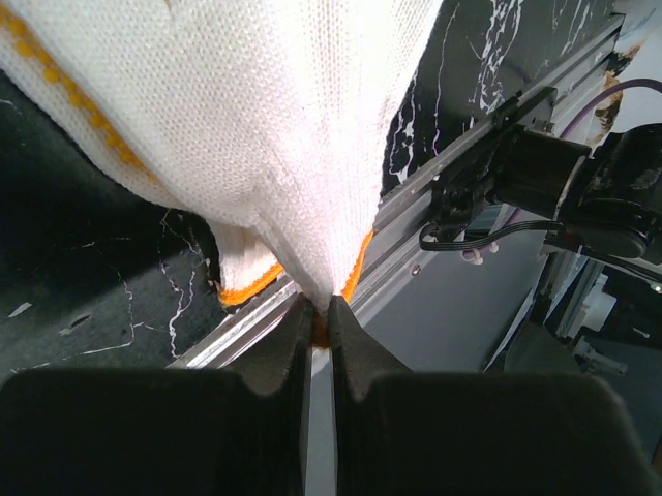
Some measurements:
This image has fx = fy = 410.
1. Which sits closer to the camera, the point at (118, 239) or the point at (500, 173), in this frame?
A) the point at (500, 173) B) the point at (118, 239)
B)
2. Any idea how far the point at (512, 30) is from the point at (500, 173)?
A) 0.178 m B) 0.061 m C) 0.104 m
C)
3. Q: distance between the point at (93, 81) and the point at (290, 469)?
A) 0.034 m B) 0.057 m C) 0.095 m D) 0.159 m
C)
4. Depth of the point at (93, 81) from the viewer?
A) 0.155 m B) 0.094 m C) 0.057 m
B)
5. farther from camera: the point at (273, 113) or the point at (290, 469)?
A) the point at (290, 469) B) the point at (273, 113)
B)
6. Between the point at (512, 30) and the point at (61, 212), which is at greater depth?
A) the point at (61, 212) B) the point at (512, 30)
B)
